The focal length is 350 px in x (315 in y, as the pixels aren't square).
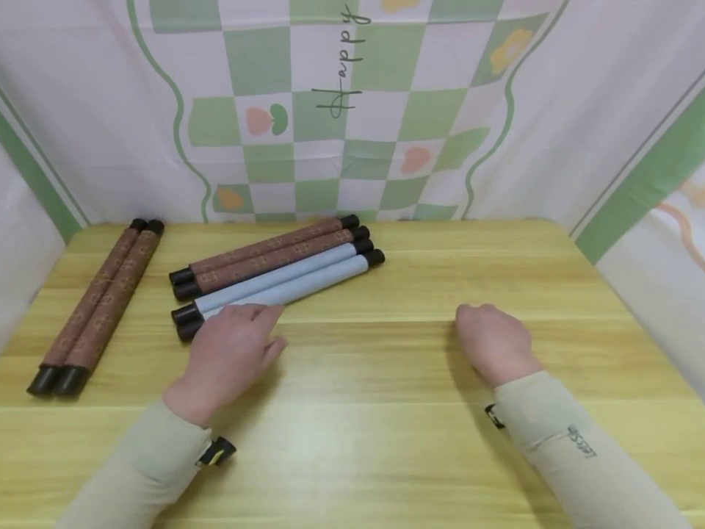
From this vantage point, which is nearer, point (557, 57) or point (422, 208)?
point (557, 57)

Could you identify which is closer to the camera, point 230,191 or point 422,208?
point 230,191

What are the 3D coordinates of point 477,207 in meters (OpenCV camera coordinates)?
(0.250, -0.130, 0.764)

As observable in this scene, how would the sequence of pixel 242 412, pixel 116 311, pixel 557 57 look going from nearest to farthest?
pixel 242 412 < pixel 116 311 < pixel 557 57

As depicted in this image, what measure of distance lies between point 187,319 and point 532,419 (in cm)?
45.6

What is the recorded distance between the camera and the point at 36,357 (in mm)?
466

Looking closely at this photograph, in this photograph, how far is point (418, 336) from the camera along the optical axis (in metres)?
0.578

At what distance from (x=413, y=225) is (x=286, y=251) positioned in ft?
0.969

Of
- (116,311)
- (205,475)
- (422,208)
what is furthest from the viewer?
(422,208)

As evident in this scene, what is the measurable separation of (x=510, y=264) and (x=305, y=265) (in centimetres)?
39.1

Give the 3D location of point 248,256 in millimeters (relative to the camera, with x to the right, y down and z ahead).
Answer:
(-184, -15, 605)

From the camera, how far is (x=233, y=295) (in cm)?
54.7

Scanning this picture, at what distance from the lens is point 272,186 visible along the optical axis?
64.3cm

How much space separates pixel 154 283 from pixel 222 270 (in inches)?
5.09

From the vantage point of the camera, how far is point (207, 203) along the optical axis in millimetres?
660

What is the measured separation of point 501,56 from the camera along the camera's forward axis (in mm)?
502

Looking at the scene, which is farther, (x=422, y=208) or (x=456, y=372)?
(x=422, y=208)

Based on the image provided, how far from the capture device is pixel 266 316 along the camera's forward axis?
0.421 m

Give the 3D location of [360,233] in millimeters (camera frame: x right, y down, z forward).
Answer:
(14, -67, 690)

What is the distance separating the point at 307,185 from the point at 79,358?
481 millimetres

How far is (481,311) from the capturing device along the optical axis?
500 millimetres

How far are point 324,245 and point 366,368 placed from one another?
254 millimetres

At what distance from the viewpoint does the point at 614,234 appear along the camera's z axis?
69.9 cm
